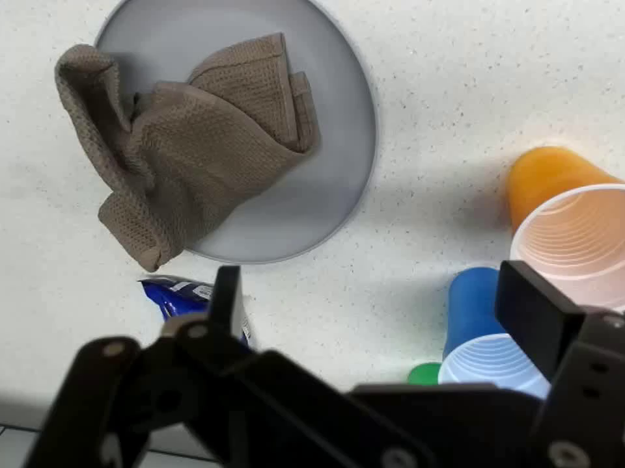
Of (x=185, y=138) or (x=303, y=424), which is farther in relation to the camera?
(x=185, y=138)

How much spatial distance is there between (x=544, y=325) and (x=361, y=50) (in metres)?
0.292

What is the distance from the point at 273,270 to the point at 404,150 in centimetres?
17.9

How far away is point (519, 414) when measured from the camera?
91 millimetres

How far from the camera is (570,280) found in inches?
13.24

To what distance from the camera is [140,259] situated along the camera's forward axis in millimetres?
420

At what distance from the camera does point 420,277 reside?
0.460 m

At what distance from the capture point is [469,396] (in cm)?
9.7

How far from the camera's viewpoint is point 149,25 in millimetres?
386

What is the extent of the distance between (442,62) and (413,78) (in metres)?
0.024

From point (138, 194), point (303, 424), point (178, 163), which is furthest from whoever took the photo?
point (178, 163)

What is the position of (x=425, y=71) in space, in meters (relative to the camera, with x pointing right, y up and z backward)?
(0.086, 0.125, -0.374)

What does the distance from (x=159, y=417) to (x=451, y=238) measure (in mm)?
363

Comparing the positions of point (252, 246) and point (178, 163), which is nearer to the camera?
point (178, 163)

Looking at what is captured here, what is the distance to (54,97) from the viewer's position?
438 mm

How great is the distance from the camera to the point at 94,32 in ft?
1.314

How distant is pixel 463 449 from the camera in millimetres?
83

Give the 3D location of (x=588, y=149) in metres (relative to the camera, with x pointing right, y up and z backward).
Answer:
(0.210, 0.065, -0.381)

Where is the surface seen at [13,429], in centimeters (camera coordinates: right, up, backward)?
(-46.5, -30.6, -71.4)

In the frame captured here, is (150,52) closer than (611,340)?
No

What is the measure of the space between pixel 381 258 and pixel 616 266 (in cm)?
18.7

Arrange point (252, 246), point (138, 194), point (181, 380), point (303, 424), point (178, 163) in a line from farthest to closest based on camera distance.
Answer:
point (252, 246) → point (178, 163) → point (138, 194) → point (181, 380) → point (303, 424)

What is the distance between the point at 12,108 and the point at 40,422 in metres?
0.492
